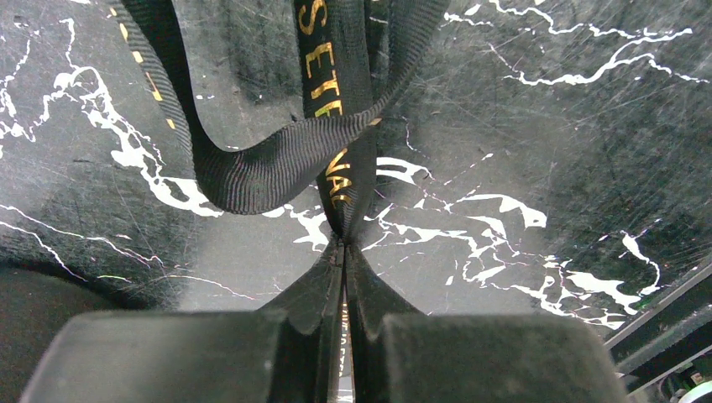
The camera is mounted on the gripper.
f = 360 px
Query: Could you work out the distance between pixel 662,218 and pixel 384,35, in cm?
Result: 12.2 centimeters
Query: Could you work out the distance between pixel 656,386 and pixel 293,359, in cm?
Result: 26.1 centimeters
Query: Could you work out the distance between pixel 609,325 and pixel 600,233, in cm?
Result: 6.6 centimeters
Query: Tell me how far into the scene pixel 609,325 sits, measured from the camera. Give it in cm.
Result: Depth: 17.4 centimeters.
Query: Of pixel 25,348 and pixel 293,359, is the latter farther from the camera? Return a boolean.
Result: false
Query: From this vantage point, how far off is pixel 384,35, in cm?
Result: 9.8 centimeters, roughly.
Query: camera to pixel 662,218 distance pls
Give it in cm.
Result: I'd say 13.2 centimeters.
